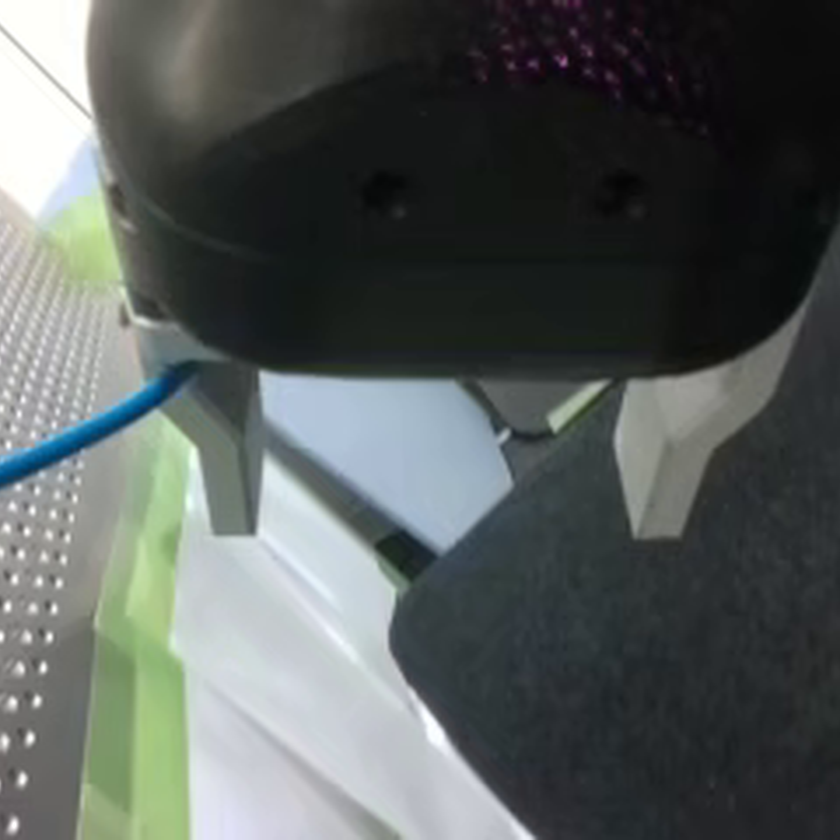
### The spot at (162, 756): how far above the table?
about 0 mm

